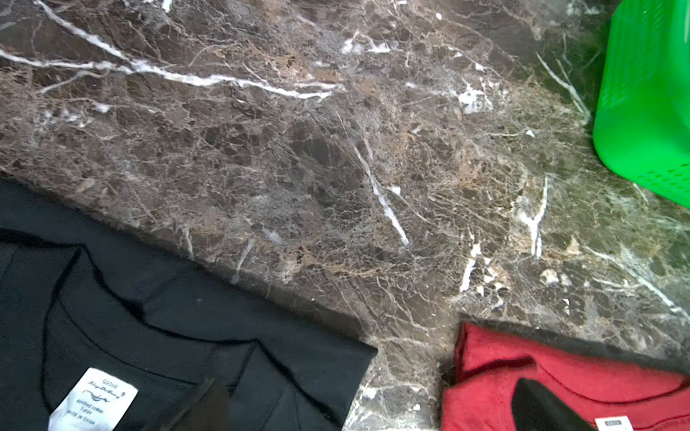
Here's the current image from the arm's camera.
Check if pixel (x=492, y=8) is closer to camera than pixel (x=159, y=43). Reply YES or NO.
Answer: NO
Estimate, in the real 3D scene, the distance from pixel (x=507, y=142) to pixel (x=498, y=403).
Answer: about 198 mm
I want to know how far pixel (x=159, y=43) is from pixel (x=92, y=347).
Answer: about 209 mm
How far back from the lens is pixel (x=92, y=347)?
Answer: about 181 mm
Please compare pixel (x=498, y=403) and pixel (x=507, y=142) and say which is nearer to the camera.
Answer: pixel (x=498, y=403)
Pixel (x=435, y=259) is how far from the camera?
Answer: about 224 mm
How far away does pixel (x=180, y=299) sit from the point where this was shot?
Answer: about 191 mm
